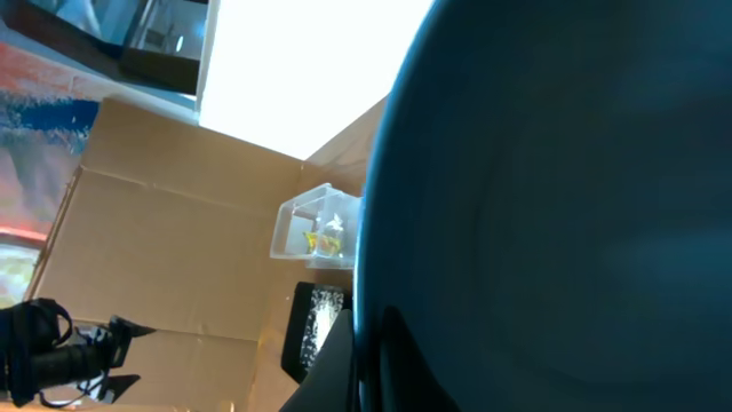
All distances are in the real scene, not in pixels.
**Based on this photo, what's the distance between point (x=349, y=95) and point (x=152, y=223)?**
68.4 centimetres

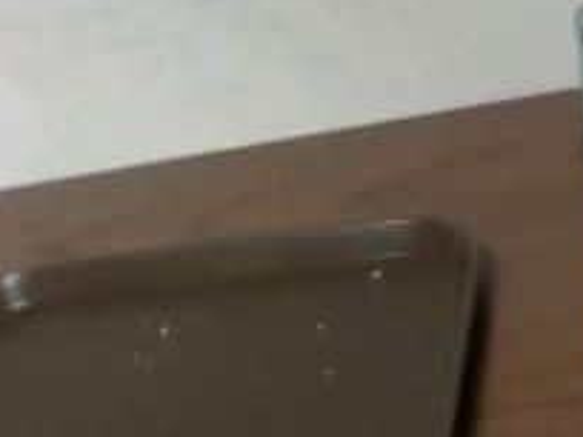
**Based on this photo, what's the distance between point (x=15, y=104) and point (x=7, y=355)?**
24.0 centimetres

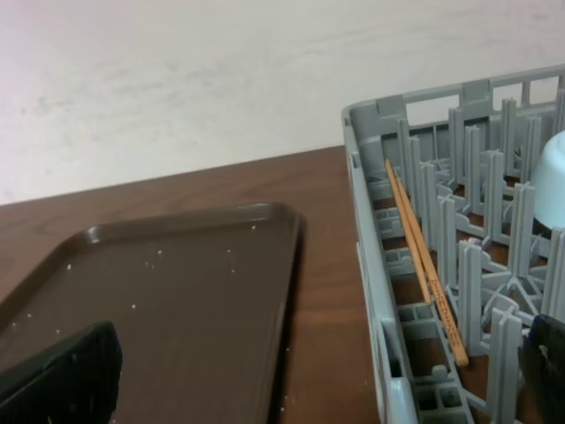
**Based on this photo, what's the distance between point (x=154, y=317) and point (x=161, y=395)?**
8.8 centimetres

